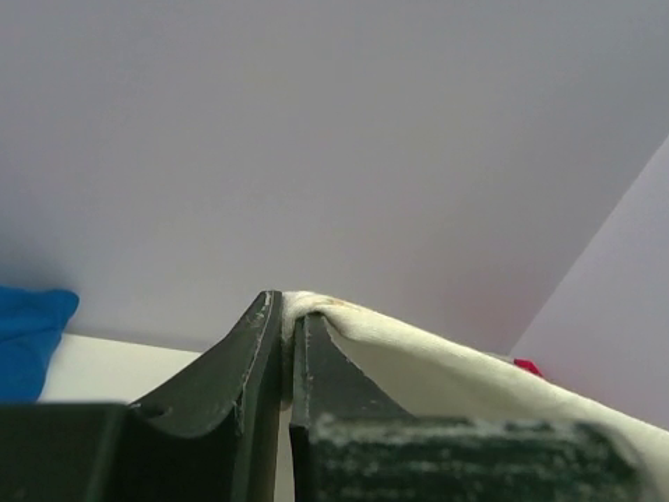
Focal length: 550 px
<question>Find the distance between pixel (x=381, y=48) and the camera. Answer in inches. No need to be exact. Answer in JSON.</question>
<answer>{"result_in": 29}</answer>
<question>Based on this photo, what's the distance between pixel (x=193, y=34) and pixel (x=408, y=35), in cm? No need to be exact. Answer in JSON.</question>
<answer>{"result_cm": 29}</answer>
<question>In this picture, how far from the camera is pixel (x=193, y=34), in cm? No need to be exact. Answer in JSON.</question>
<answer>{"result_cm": 66}</answer>
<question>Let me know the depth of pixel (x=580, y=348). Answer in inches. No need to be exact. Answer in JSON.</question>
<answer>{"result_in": 42}</answer>
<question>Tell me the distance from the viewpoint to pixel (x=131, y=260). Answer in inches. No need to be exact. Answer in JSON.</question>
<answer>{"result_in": 32}</answer>
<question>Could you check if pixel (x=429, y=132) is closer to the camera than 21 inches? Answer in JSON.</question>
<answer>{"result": false}</answer>
